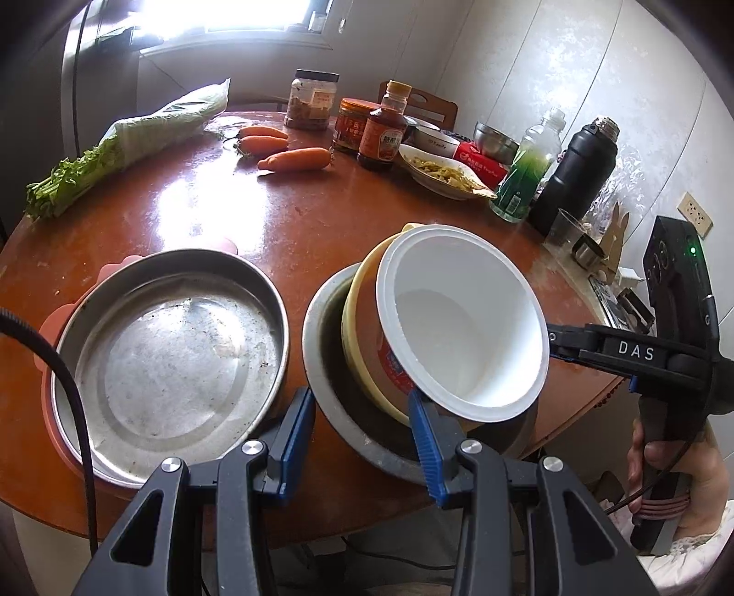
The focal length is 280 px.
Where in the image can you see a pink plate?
(55, 321)

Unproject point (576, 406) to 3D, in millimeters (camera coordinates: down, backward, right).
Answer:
(85, -212, 211)

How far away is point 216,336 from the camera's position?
5.99 inches

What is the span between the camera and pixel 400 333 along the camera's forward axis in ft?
0.38

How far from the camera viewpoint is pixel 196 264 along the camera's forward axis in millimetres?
161

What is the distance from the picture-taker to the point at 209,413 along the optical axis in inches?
4.99

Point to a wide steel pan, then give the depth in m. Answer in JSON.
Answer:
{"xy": [170, 362], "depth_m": 0.135}

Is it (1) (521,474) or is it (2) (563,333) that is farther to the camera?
(2) (563,333)

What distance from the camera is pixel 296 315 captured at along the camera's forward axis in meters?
0.19

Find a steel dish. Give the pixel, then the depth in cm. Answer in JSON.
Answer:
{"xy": [330, 394], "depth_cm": 11.4}

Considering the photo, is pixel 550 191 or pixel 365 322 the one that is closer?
pixel 365 322

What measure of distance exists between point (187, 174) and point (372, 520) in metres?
0.41

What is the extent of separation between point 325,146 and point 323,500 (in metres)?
0.51

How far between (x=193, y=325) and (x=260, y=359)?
0.05 m

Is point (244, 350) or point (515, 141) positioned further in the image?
point (515, 141)

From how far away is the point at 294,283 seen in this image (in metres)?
0.21

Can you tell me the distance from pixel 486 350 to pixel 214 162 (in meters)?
0.40

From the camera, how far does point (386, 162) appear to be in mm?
391

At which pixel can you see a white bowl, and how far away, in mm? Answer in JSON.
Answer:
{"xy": [464, 321], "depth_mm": 168}

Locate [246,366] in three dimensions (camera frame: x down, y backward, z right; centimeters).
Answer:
(2.5, -14.7, -6.6)

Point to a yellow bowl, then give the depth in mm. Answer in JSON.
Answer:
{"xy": [363, 330], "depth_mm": 128}

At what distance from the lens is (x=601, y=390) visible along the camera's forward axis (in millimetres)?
237
